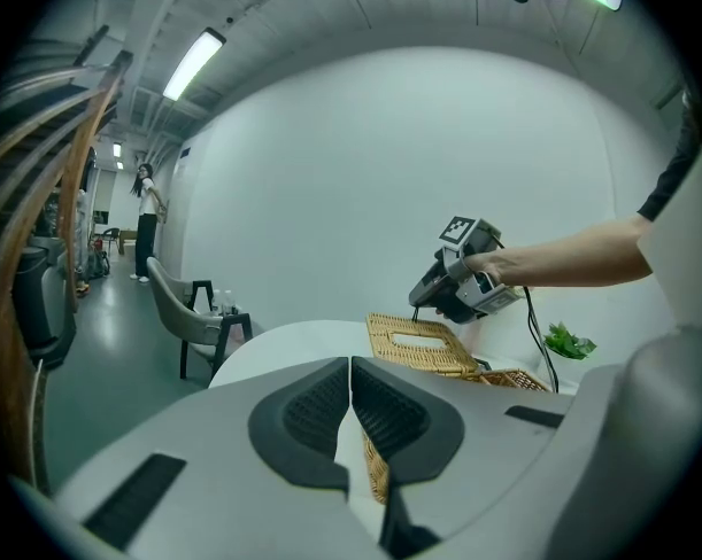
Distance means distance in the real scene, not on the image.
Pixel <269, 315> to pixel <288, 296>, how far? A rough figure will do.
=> About 20 cm
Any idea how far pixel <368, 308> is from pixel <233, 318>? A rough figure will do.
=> About 56 cm
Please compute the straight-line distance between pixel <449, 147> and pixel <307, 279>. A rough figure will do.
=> About 82 cm
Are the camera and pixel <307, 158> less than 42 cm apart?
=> Nope
